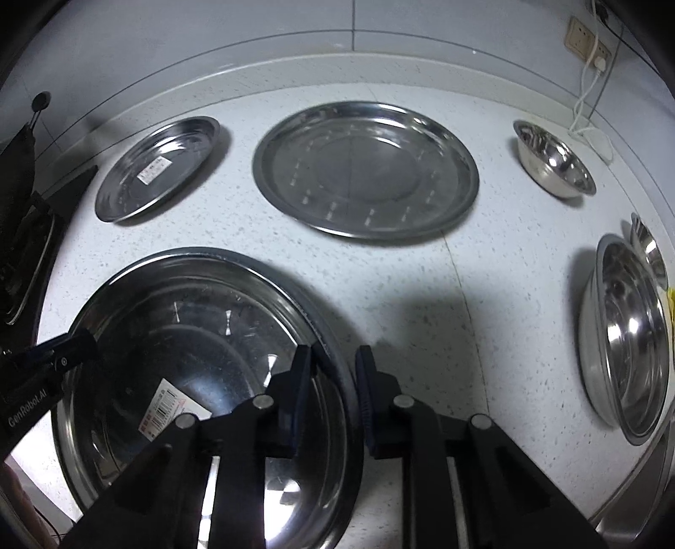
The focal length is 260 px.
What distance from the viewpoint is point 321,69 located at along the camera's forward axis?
0.906ft

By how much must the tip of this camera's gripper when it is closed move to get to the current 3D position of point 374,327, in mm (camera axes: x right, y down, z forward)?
(22, -9, 25)

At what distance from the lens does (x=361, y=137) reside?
0.752 ft

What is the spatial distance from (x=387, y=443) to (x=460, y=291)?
0.425ft

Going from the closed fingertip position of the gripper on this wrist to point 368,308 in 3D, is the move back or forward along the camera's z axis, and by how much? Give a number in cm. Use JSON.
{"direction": "forward", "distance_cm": 3.1}

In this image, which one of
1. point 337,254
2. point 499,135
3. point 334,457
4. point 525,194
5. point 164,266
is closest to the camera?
point 334,457

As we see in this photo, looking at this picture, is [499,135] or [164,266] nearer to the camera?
[164,266]

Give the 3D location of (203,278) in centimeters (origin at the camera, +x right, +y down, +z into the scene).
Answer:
(-7.3, -0.2, 13.2)

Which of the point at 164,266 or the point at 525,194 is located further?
the point at 525,194

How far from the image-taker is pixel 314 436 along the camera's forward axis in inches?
3.94

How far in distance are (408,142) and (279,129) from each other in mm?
125

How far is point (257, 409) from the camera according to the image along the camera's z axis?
0.226ft

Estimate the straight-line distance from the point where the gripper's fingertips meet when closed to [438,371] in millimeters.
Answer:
64

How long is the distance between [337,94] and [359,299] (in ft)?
0.94

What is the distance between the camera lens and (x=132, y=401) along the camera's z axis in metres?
0.11

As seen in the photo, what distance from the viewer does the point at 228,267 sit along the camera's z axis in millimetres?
123

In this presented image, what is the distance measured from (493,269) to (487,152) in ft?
0.55

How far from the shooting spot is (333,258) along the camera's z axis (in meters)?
0.18

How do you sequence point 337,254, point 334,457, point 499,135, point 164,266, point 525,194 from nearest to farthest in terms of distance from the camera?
point 334,457 → point 164,266 → point 337,254 → point 525,194 → point 499,135

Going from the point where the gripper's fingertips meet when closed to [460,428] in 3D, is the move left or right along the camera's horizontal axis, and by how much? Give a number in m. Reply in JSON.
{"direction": "right", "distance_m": 0.037}

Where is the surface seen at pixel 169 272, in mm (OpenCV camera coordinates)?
(-95, -6, 129)

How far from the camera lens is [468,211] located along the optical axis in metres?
0.20

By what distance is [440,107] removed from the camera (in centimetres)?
28.3

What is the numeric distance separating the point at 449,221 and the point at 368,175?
79 millimetres

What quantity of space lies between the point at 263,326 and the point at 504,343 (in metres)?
0.15

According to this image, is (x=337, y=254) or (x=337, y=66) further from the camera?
(x=337, y=66)

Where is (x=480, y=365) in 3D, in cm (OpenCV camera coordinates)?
(9.2, 5.3, 14.2)
